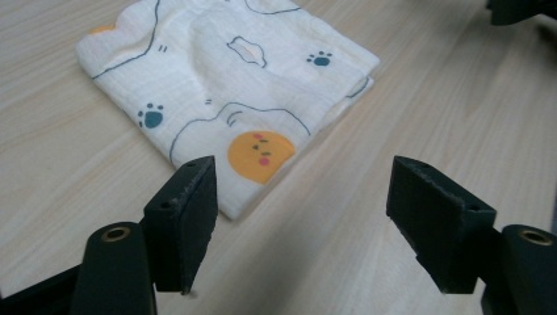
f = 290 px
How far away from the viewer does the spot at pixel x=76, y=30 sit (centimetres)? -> The camera is 19.8 cm from the spot at pixel x=76, y=30.
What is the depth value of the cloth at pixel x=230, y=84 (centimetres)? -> Roughly 16.8 cm.
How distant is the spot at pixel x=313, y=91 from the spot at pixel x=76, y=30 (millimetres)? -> About 171 mm.
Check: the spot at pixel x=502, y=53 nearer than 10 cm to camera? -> no
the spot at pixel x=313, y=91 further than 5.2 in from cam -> yes
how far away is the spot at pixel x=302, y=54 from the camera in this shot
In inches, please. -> Around 7.8 in.
